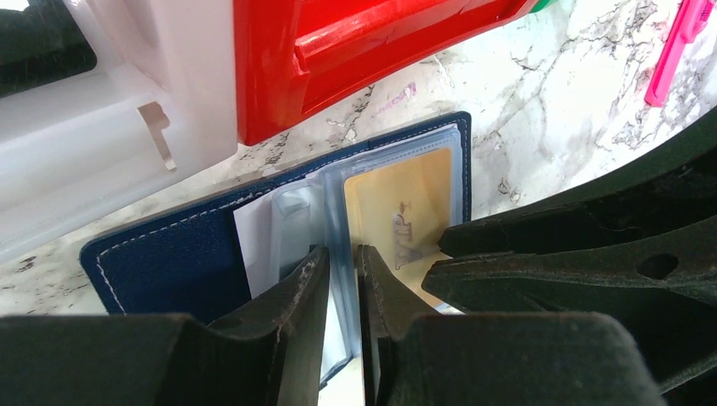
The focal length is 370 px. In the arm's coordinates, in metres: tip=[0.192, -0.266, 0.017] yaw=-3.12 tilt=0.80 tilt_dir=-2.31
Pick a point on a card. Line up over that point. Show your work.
Card: pixel (406, 203)
Going straight down, the gripper lands at: (340, 251)
Gap right in the picture ≈ 0.033 m
Gap up in the picture ≈ 0.015 m
Picture right, in the arm's axes = (cos(yaw), sin(yaw)) = (cos(-3.12), sin(-3.12)) = (-1.000, -0.022)
Picture up, in the arm's axes = (-sin(yaw), cos(yaw)) = (0.022, -1.000)
Move = gap right · picture right + gap up · picture up = 0.033 · (-1.000, -0.022) + 0.015 · (0.022, -1.000) = (-0.033, -0.016) m
Goal = tip + move = (0.192, -0.266) + (-0.033, -0.016) = (0.159, -0.282) m
Distance to move = √((-0.033)² + (-0.016)²) = 0.037 m
Already lined up (within 0.02 m)? 0.037 ≥ 0.02, so no
